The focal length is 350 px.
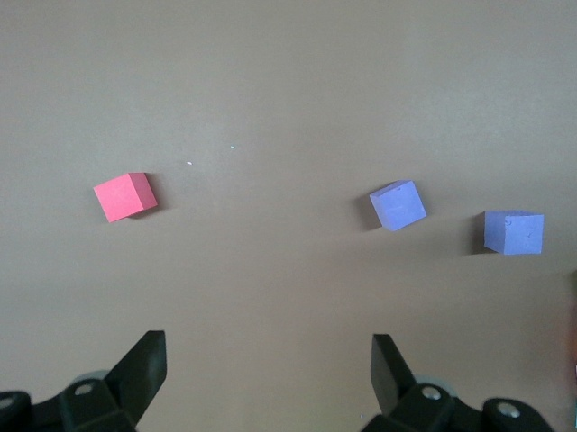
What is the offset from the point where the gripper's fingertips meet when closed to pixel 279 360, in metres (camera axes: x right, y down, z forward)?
(-0.012, 0.194, 0.469)

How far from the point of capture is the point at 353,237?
1.979ft

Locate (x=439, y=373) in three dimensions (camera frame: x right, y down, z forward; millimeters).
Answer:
(273, 285, 639)

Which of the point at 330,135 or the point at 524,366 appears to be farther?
the point at 524,366

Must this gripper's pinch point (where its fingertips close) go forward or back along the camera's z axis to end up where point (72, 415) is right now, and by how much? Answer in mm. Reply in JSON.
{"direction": "back", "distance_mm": 69}

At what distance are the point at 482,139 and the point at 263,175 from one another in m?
0.372

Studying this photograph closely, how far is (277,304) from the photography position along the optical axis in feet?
2.030

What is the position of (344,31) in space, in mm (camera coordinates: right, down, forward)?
(86, -302, 556)

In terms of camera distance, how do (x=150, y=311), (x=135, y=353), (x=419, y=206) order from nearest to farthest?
(x=135, y=353)
(x=419, y=206)
(x=150, y=311)

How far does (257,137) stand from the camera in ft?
1.897

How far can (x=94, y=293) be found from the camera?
2.013 ft

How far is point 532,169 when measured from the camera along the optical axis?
0.589 meters

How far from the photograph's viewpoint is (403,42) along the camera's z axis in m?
0.559

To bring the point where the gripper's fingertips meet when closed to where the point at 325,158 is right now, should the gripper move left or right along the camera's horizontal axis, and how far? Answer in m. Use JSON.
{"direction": "right", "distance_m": 0.068}

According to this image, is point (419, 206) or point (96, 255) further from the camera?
point (96, 255)

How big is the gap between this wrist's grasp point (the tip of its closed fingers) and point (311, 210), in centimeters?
44.1

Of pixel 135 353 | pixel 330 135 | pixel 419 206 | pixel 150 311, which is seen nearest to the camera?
pixel 135 353

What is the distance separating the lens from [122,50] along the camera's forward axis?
55.7 cm

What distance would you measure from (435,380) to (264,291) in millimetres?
336

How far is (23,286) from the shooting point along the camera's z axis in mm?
610

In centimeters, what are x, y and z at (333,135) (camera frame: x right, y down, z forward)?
(6.9, -14.0, 57.9)

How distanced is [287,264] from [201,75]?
344 millimetres

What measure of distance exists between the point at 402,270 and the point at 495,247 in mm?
152

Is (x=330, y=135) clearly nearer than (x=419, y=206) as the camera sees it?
No

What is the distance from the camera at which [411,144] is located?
22.90 inches

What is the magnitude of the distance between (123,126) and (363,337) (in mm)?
551

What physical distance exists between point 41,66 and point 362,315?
679 mm
